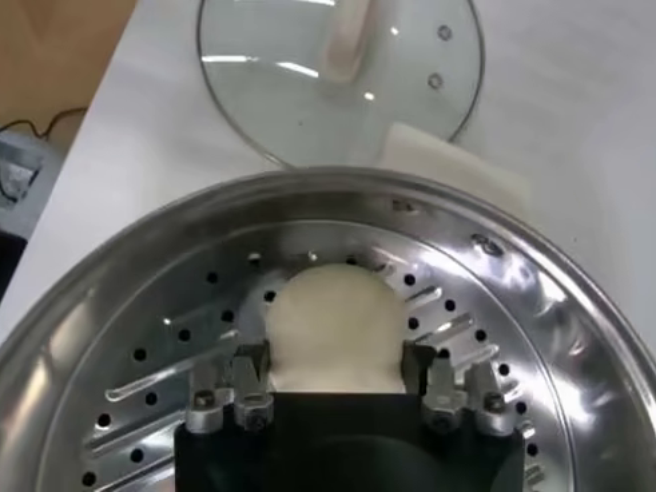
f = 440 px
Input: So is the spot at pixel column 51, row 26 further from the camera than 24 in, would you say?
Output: yes
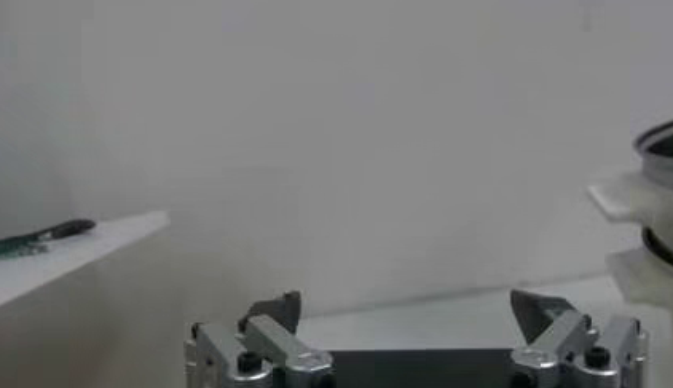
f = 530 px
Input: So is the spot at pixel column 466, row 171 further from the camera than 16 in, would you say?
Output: yes
